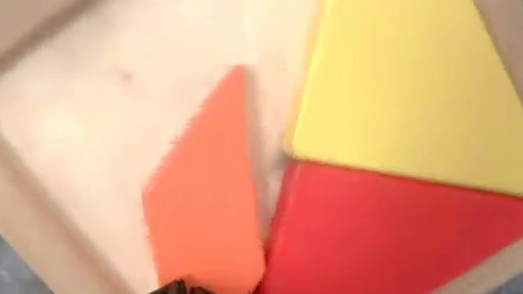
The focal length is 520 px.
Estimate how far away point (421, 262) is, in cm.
12.7
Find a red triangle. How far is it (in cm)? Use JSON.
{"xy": [374, 246], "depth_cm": 12.5}
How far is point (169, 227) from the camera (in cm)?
12.4
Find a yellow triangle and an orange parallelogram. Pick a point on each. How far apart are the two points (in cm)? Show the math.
Yellow triangle: at (409, 70), depth ≈ 11.3 cm
Orange parallelogram: at (201, 205), depth ≈ 12.3 cm
Gap in the image plane ≈ 5.4 cm
Depth gap = 12.3 - 11.3 = 1.0 cm
Total distance = sqrt(gap in the image plane^2 + depth gap^2) = sqrt(5.4^2 + 1.0^2) = 5.5 cm
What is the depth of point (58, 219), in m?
0.120
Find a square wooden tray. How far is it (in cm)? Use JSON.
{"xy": [21, 189], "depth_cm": 11.6}
